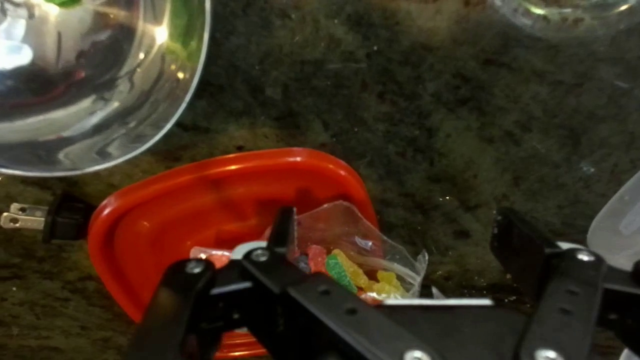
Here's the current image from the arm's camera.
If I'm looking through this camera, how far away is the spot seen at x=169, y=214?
7.6 in.
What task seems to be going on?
The gripper seems to be picking up or placing a bag of candy at the red container.
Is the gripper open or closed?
The gripper is open.
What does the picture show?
A black gripper is over a dark speckled countertop with a red container, a clear bag of colorful candy, a shiny bowl and a power plug.
